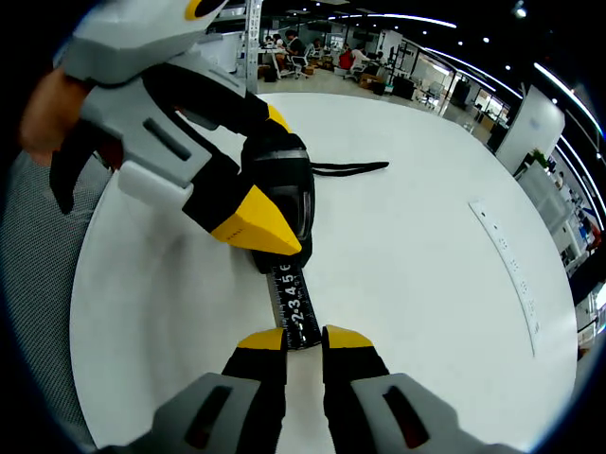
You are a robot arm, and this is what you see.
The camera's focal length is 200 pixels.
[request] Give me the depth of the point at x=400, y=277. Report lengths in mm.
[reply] approx. 163 mm
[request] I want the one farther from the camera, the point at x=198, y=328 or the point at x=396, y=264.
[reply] the point at x=396, y=264
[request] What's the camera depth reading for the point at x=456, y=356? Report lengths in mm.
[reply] approx. 119 mm
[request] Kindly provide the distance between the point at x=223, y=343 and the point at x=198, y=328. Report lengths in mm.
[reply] approx. 23 mm
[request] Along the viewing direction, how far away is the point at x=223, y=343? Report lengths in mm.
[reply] approx. 118 mm
